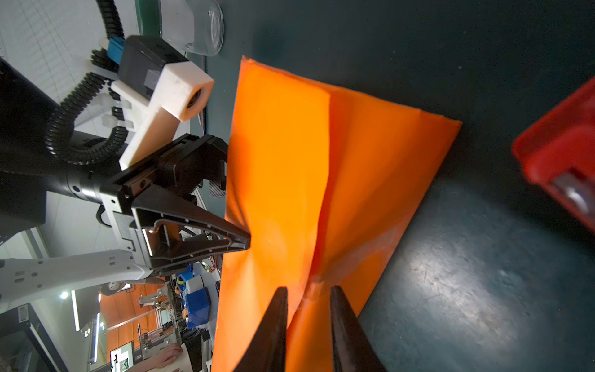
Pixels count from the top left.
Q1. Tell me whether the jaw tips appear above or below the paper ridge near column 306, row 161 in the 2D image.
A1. below

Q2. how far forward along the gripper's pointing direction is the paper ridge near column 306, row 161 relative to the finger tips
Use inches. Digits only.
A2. 1.0

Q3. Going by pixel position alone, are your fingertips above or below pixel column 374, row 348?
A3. above

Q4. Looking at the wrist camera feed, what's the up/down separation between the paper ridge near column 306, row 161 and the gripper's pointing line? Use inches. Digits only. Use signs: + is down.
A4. -2.1

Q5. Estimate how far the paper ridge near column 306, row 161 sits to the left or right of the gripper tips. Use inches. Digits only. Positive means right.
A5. 0.1

